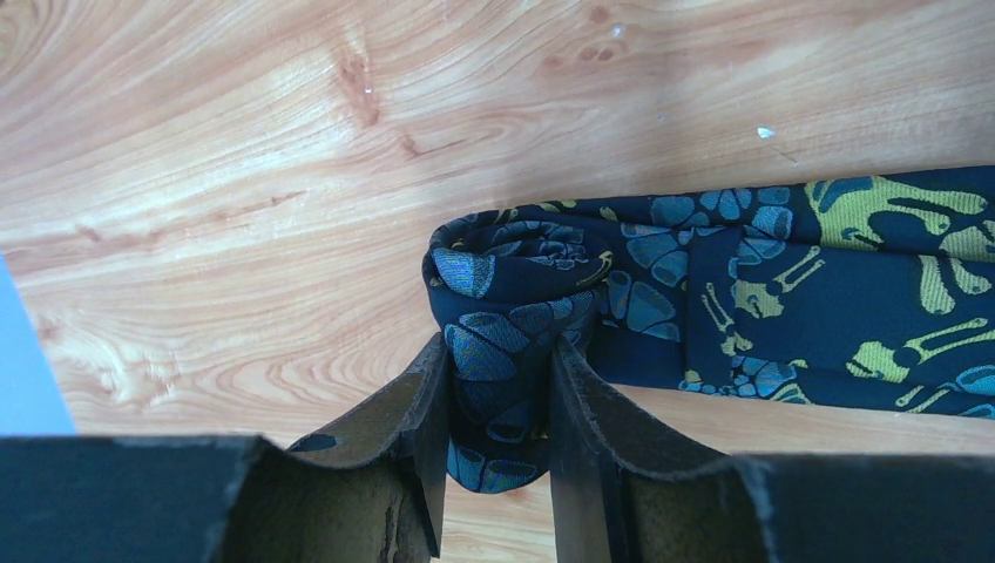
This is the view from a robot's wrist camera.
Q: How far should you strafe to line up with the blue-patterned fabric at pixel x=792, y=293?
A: 0.079 meters right
